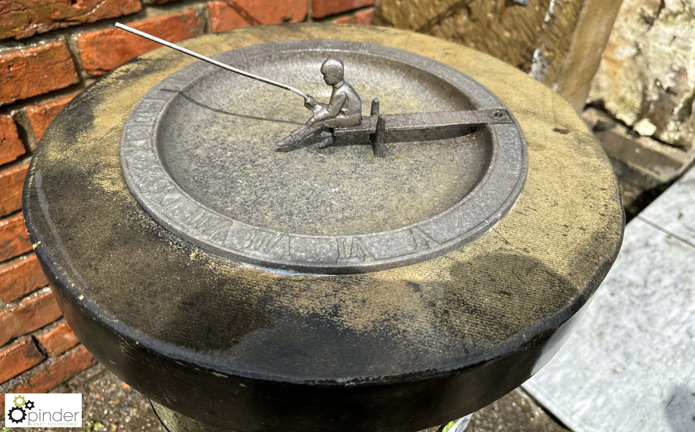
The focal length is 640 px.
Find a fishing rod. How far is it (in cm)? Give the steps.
Position in the image: (210, 60)
Opposite edges: (116, 25), (309, 97)
Span in pixels = sqrt((309 - 116)**2 + (97 - 25)**2) = 206 px
True span ~ 14.0 cm
Depth = focal length * true span / span in pixels = 640 * 14.0 / 206 = 43.5 cm
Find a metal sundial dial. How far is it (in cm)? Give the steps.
Position in the image: (322, 158)
Opposite edges: (122, 149), (525, 163)
Span in pixels = sqrt((525 - 122)**2 + (163 - 149)**2) = 403 px
True span ~ 29.1 cm
Depth = focal length * true span / span in pixels = 640 * 29.1 / 403 = 46.2 cm
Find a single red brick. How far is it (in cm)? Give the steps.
Position in the image: (133, 45)
Opposite edges: (81, 56), (199, 19)
Span in pixels = sqrt((199 - 81)**2 + (56 - 19)**2) = 124 px
True span ~ 11.5 cm
Depth = focal length * true span / span in pixels = 640 * 11.5 / 124 = 59.4 cm
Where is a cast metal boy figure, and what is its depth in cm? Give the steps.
Position in the image: (331, 111)
Opposite edges: (288, 146), (344, 67)
Span in pixels = sqrt((344 - 288)**2 + (146 - 67)**2) = 97 px
True span ~ 6.9 cm
Depth = focal length * true span / span in pixels = 640 * 6.9 / 97 = 45.5 cm
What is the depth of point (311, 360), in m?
0.333
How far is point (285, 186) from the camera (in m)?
0.448
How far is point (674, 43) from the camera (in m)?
0.743
